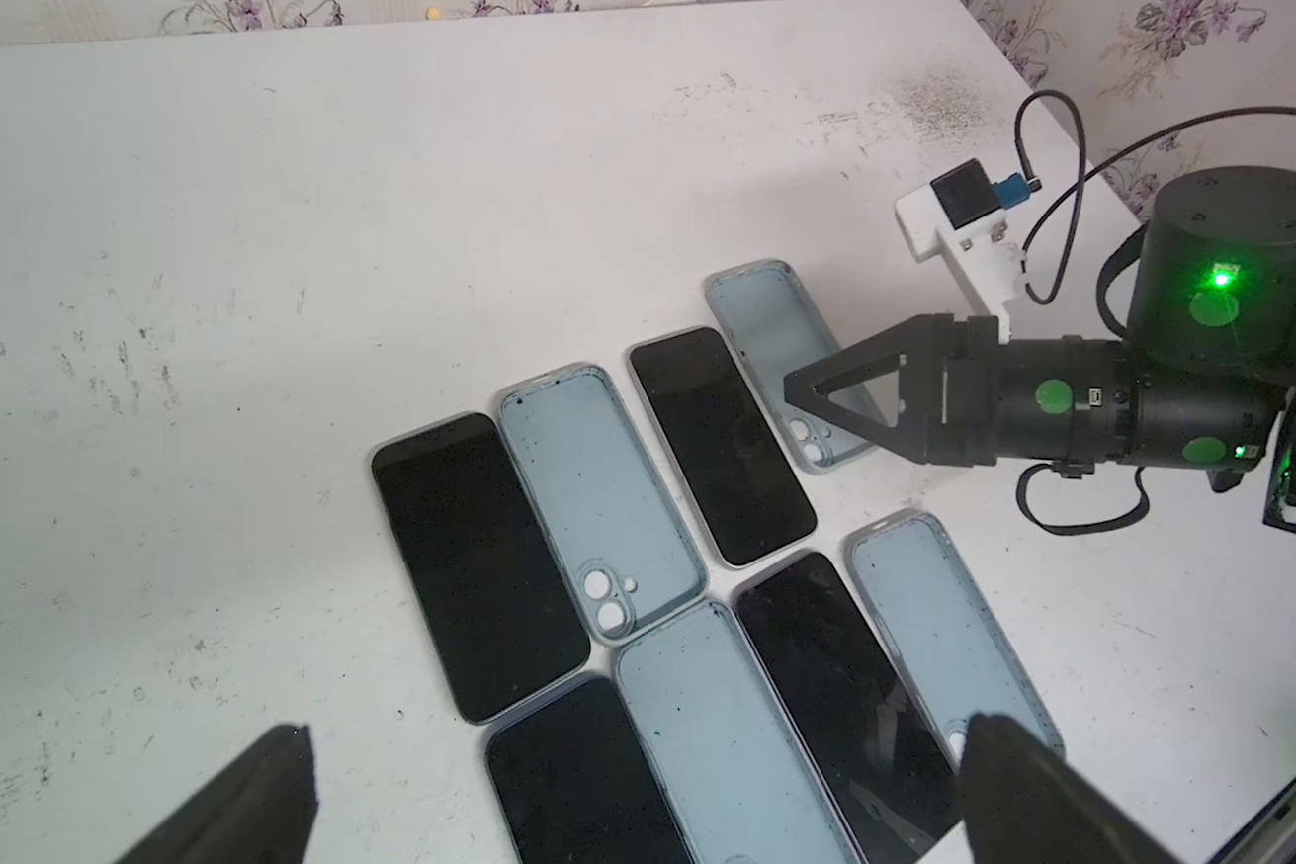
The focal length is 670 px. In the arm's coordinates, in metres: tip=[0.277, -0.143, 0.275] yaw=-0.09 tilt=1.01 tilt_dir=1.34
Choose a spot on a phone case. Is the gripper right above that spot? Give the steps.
Phone case: pixel (607, 512)
Going straight down, the gripper lands at: (519, 790)
Error right in the picture ≈ 0.040 m
Error up in the picture ≈ 0.130 m
Picture right, in the arm's axes = (cos(yaw), sin(yaw)) = (cos(-0.09), sin(-0.09)) = (0.996, -0.090)
Picture up, in the arm's axes = (-sin(yaw), cos(yaw)) = (0.090, 0.996)
Move = error right × picture right + error up × picture up = 0.040 × (0.996, -0.090) + 0.130 × (0.090, 0.996) = (0.052, 0.126) m
Target = tip + move = (0.277, -0.143) + (0.052, 0.126) = (0.329, -0.017) m
Length of the move = √(0.052² + 0.126²) = 0.136 m
Lined up (within 0.02 m)? 0.136 ≥ 0.02, so no
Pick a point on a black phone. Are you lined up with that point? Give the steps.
Black phone: pixel (751, 503)
Going straight down, the gripper lands at: (519, 790)
Error right in the picture ≈ 0.131 m
Error up in the picture ≈ 0.142 m
Picture right, in the arm's axes = (cos(yaw), sin(yaw)) = (cos(-0.09), sin(-0.09)) = (0.996, -0.090)
Picture up, in the arm's axes = (-sin(yaw), cos(yaw)) = (0.090, 0.996)
Move = error right × picture right + error up × picture up = 0.131 × (0.996, -0.090) + 0.142 × (0.090, 0.996) = (0.143, 0.130) m
Target = tip + move = (0.277, -0.143) + (0.143, 0.130) = (0.420, -0.013) m
Length of the move = √(0.143² + 0.130²) = 0.193 m
Lined up (within 0.02 m)? 0.193 ≥ 0.02, so no
